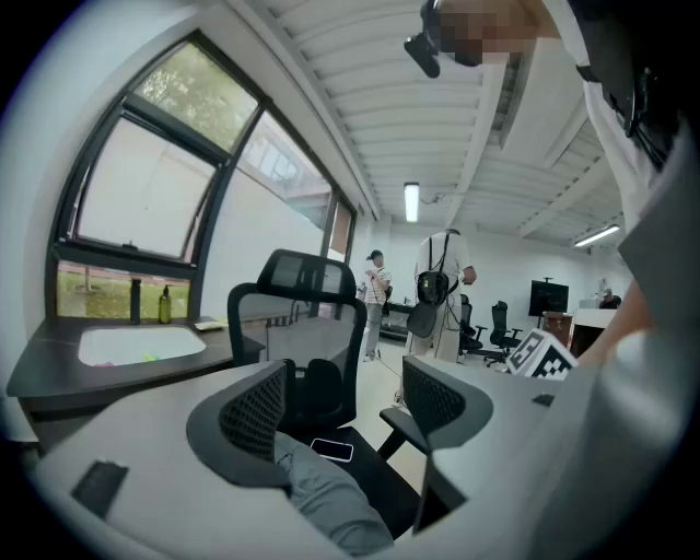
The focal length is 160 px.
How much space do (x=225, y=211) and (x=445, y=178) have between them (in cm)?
292.2

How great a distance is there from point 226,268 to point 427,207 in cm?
358.5

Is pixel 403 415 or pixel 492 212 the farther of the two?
pixel 492 212

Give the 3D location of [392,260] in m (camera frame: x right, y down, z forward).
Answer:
(1.035, -0.432, 3.919)

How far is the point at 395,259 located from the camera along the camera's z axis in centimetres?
390.8

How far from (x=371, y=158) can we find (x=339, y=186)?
0.70 metres

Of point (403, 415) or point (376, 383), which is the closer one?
point (403, 415)

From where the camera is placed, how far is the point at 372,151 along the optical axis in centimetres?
195.2

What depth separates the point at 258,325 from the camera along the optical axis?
0.48m

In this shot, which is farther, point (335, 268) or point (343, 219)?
point (343, 219)

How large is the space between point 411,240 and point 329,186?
2.39m

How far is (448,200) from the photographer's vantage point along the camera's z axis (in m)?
2.68

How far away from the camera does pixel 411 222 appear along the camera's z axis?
3.88 m

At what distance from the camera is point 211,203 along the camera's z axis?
0.91m

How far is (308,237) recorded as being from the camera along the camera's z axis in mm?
2144

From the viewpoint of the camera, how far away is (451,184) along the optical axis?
2.25m

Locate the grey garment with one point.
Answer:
[328, 503]

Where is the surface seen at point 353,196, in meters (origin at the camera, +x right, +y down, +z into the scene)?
(0.079, -1.500, 2.818)
